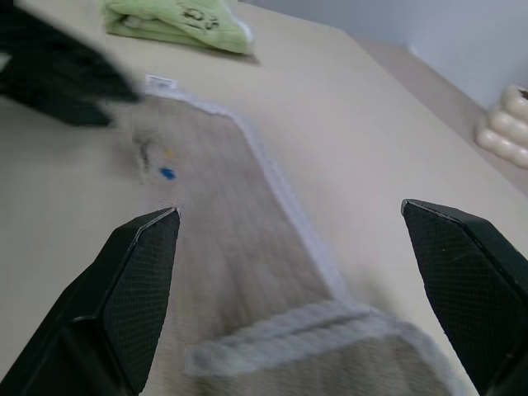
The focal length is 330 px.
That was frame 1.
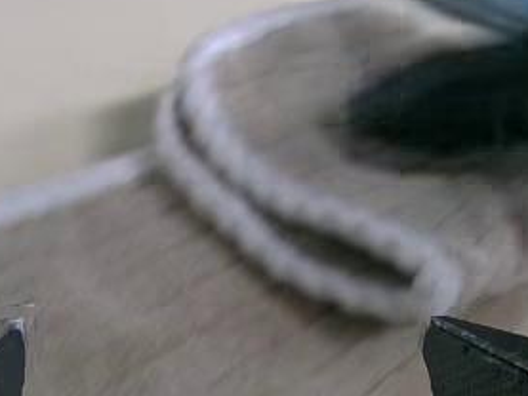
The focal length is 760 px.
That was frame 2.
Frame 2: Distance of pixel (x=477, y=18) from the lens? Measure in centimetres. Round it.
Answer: 41 cm.
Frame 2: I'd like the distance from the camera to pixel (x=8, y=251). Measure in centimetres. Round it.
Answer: 17 cm.
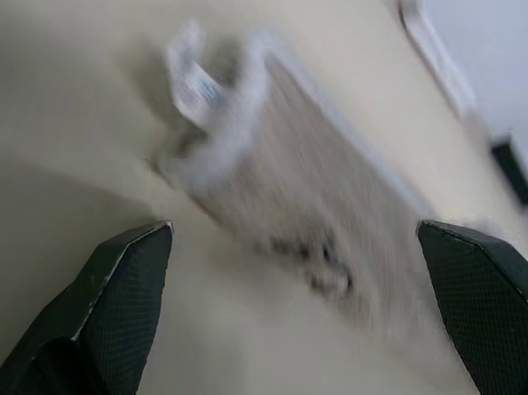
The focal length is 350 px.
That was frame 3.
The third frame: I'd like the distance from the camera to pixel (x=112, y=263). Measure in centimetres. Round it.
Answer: 7 cm.
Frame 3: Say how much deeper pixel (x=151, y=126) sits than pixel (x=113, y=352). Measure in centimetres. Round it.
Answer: 4 cm.
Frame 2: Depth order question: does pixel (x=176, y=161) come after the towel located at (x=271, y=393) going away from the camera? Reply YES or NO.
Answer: YES.
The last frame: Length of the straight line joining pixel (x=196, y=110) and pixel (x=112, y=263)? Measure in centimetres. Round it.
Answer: 6 cm.
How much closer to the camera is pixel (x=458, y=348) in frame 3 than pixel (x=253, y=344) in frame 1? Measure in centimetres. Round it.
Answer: 6 cm.
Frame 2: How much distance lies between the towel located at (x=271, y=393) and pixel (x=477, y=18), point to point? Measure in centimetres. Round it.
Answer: 30 cm.
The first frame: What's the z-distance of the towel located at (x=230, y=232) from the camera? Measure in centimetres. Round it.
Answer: 19 cm.
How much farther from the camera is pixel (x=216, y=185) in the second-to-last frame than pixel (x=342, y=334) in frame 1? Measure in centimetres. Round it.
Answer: 5 cm.
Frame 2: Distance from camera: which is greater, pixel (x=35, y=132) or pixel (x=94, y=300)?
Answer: Pixel (x=35, y=132).
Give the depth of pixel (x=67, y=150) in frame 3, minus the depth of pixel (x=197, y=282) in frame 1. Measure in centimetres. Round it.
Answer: -7 cm.
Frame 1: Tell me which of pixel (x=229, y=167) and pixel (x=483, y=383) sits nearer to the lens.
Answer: Pixel (x=483, y=383).
